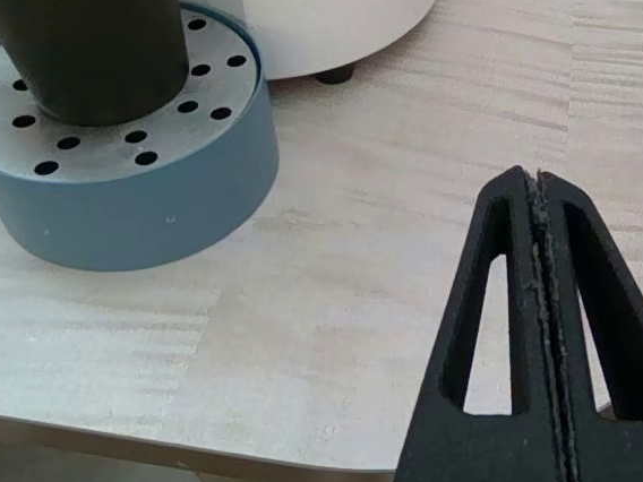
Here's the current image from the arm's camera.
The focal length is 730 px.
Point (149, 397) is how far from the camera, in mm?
Looks like 272 millimeters.
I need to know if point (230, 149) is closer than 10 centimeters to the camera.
No.
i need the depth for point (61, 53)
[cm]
Point (61, 53) sits about 27.3 centimeters away.
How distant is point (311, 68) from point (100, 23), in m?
About 0.121 meters, straight-line.
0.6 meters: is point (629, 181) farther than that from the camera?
No.
